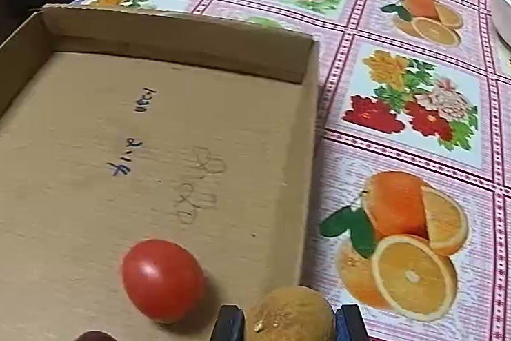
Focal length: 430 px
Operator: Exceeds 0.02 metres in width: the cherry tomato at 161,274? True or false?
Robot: True.
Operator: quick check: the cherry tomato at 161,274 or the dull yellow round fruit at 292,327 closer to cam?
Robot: For the cherry tomato at 161,274 versus the dull yellow round fruit at 292,327, closer to the camera is the dull yellow round fruit.
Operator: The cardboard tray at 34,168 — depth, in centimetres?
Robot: The z-distance from the camera to the cardboard tray at 34,168 is 21.2 centimetres.
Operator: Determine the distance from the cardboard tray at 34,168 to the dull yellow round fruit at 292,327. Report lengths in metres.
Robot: The vector from the cardboard tray at 34,168 to the dull yellow round fruit at 292,327 has a length of 0.186 metres.
